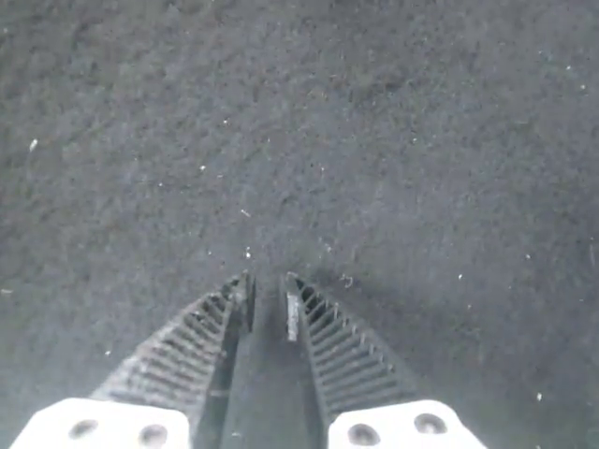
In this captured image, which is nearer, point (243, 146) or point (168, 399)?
point (168, 399)

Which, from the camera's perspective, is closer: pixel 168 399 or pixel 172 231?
pixel 168 399

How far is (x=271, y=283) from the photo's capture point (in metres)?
0.137

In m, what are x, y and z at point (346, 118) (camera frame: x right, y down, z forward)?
(0.018, -0.035, 0.145)

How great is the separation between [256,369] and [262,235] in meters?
0.043

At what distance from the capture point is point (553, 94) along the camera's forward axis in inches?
5.83

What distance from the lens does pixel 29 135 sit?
0.138 meters

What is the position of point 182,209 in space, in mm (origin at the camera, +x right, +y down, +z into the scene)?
(-36, -3, 138)

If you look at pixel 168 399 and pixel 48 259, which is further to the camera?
pixel 48 259

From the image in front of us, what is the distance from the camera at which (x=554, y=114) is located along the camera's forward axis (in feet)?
0.485

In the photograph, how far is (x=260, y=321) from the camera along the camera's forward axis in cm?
13.6

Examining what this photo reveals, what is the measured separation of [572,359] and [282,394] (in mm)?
97

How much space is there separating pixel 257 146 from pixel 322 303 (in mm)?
57

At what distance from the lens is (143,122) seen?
0.139 metres

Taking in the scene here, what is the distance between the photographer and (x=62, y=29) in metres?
0.141

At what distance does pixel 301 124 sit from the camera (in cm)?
14.0

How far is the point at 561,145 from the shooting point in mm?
147

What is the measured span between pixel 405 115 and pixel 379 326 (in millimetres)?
72

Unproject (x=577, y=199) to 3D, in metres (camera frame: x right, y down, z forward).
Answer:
(0.097, -0.007, 0.146)

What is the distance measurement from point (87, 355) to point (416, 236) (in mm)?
111

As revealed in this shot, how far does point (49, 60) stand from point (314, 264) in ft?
0.360
